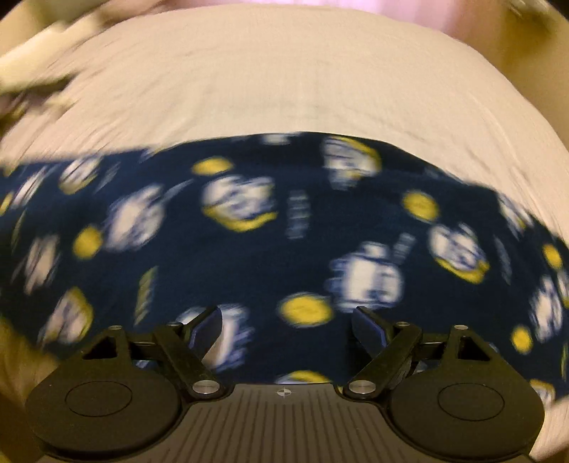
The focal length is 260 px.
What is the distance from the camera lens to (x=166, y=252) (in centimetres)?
18.0

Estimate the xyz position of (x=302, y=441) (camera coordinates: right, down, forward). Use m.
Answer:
(0.004, 0.038, 0.043)

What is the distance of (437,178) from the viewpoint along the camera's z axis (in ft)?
0.718

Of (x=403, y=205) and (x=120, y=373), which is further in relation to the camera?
(x=403, y=205)

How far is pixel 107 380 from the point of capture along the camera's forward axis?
53mm

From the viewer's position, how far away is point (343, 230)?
0.626 ft

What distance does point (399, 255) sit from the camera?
0.182m

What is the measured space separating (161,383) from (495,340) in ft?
0.724

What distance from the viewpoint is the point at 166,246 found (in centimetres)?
18.2

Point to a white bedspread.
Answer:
[285,71]

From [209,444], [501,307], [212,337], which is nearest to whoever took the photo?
[209,444]

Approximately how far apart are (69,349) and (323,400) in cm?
19.3

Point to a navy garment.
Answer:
[306,228]

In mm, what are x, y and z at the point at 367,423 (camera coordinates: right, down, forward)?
(18, 36, 45)

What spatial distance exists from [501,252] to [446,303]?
0.088m

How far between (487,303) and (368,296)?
4.28 inches

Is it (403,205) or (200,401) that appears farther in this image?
(403,205)

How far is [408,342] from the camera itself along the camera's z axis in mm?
79

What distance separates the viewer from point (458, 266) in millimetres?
179
